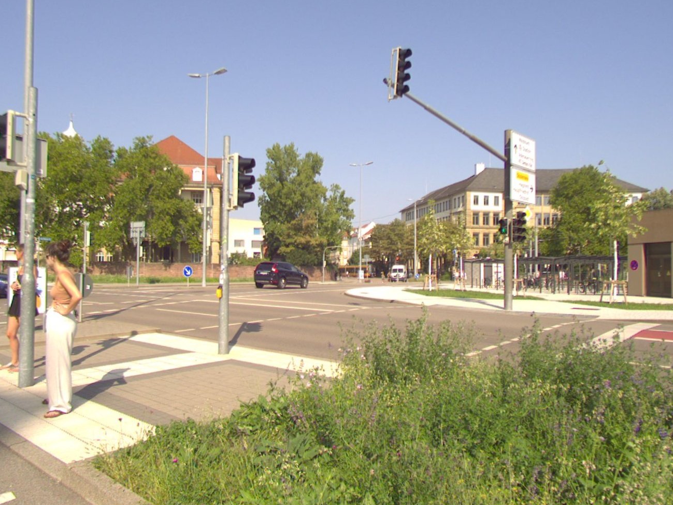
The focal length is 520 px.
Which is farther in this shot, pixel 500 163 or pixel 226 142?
pixel 500 163

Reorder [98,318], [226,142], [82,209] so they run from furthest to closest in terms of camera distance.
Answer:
[82,209], [98,318], [226,142]

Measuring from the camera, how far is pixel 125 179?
74454 millimetres

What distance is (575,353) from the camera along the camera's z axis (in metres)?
8.83

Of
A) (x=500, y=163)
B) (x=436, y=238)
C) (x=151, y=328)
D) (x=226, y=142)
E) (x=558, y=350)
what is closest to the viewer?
(x=226, y=142)

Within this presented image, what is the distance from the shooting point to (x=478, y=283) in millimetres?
55855

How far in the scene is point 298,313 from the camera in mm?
15314

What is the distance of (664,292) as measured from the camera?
2854cm

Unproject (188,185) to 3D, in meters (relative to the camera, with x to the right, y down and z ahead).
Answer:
(-20.87, -9.12, 71.40)

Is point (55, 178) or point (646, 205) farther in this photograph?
point (55, 178)

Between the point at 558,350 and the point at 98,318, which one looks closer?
the point at 558,350

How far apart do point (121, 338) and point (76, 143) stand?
67.1 meters

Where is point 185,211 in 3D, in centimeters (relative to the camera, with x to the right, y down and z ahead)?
(-2059, -536, 6885)

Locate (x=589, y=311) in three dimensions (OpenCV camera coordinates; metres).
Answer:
(8.26, 1.89, 17.61)

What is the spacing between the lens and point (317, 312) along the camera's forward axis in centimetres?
1586

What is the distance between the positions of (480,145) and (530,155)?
3.44 m

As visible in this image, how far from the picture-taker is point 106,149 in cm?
6793

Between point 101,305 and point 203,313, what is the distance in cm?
552

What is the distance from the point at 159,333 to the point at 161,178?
59.1 m

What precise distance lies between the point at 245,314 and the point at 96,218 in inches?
2206

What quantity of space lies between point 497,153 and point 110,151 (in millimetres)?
62692

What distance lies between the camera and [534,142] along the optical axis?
19.5 meters

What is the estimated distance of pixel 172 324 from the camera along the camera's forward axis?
41.0 ft
